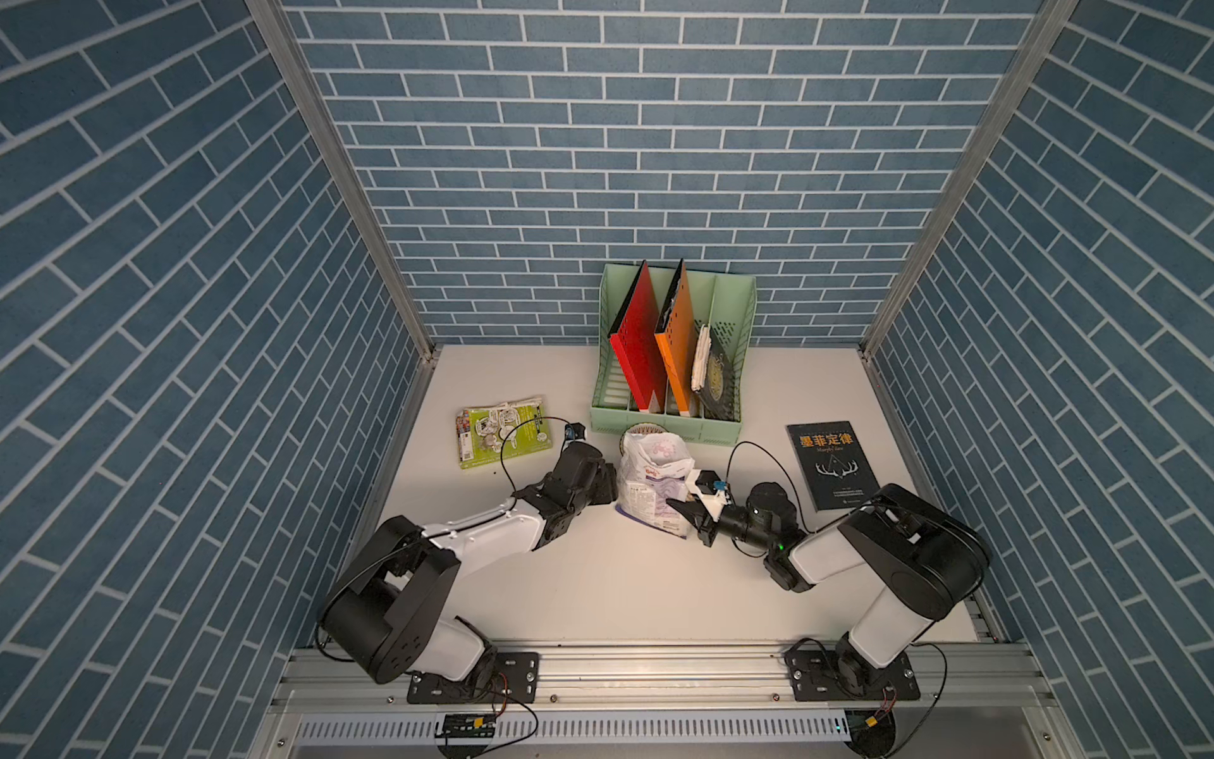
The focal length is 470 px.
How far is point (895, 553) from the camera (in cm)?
49.1
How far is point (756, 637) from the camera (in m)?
0.796
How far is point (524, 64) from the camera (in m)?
0.770
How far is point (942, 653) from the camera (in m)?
0.674
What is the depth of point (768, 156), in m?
0.883
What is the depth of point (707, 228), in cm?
100.3
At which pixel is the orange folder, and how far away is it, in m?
(678, 350), 0.925 m
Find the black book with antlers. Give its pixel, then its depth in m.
(838, 475), 0.985 m
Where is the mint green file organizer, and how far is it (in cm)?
(727, 300), 105.0 cm
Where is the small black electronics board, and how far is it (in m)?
(475, 723), 0.724 m
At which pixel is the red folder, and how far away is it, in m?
(637, 347), 0.864 m
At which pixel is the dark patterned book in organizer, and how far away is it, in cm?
(719, 400), 99.5 cm
